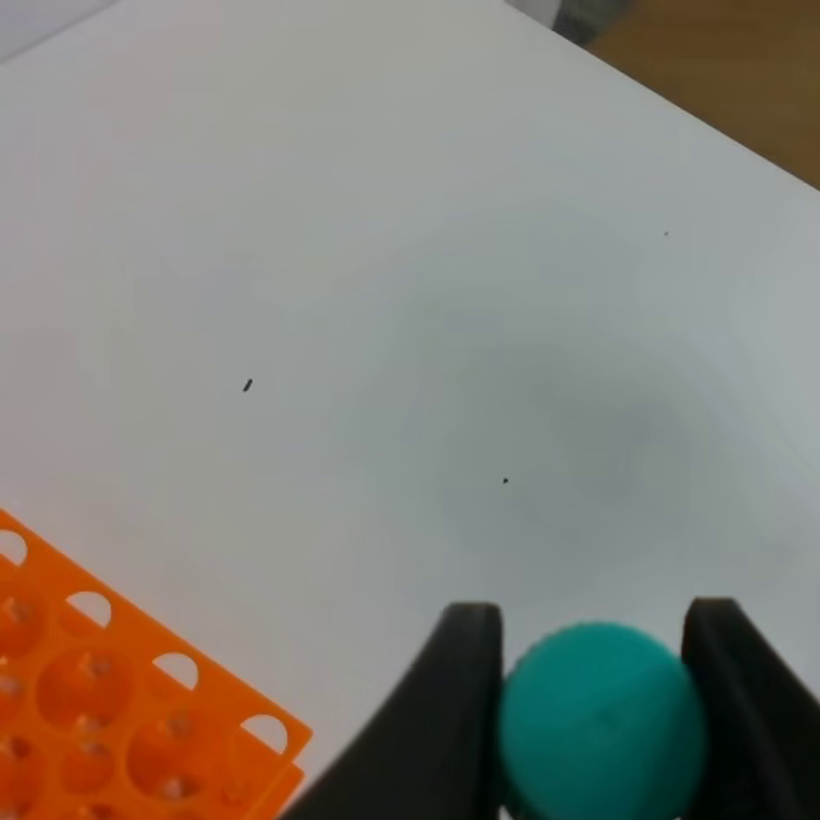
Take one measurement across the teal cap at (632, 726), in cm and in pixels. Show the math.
Real span ≈ 1.9 cm
Endpoints: (500, 726), (704, 726)
Span in pixels = 704 - 500 = 204 px
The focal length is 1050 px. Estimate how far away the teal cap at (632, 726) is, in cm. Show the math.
Distance from the camera = focal length × real span / span in pixels = 1050 × 1.9 / 204 = 9.8 cm
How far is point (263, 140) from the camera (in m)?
0.522
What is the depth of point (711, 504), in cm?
44.5
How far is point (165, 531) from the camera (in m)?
0.397
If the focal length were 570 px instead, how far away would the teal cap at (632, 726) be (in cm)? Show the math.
Distance from the camera = focal length × real span / span in pixels = 570 × 1.9 / 204 = 5.3 cm
